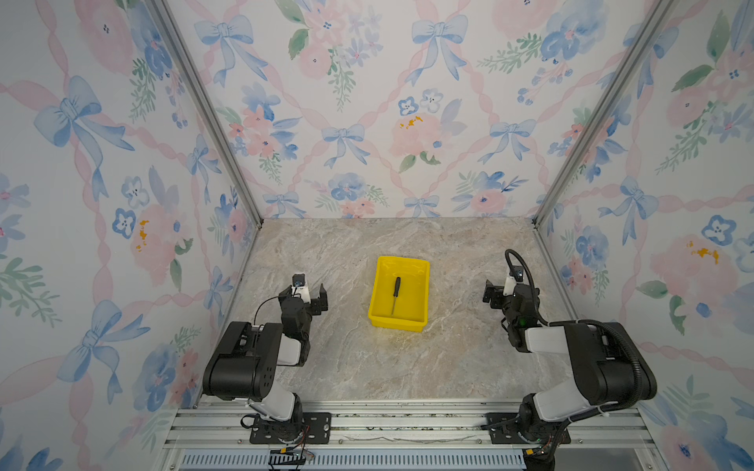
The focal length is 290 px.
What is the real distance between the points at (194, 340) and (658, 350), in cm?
122.5
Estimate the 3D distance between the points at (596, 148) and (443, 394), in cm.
89.6
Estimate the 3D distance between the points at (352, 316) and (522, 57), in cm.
89.8
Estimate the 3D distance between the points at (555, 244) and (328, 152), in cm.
94.5
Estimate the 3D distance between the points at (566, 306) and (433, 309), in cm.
45.4
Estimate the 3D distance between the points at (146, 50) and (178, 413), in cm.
90.5
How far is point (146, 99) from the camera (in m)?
0.671
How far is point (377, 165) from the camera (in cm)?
106.4
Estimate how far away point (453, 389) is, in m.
0.821
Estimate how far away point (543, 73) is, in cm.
83.0
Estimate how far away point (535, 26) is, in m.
0.749
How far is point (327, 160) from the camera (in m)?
1.046
